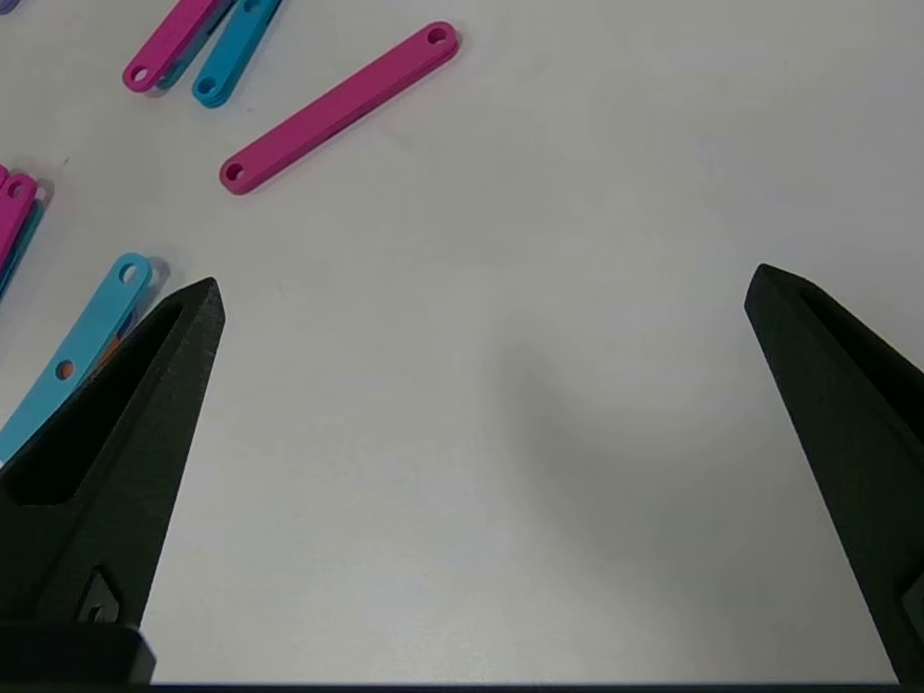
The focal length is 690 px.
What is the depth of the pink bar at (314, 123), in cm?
31.8
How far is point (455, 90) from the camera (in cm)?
31.1
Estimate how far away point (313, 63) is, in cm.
33.7
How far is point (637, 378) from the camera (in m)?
0.25
